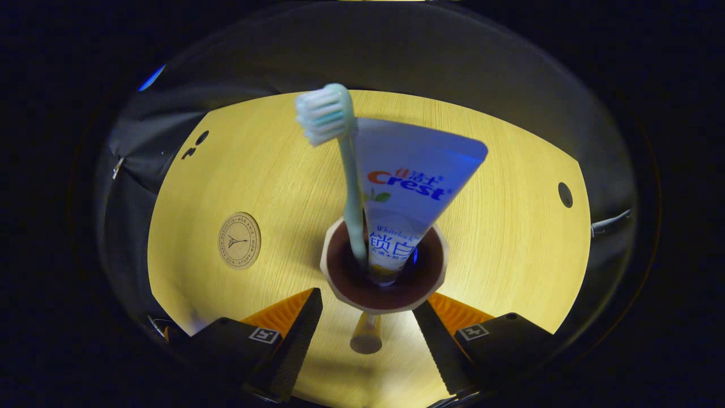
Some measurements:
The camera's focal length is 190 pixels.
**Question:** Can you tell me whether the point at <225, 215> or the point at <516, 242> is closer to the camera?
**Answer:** The point at <516, 242>

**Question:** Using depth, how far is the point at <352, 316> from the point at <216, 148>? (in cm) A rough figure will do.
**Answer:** About 44 cm

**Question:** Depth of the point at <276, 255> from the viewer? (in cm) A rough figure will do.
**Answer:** About 21 cm

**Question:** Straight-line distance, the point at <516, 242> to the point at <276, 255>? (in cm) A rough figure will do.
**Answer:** About 32 cm

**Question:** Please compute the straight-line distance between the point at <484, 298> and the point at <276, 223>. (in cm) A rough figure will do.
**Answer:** About 29 cm

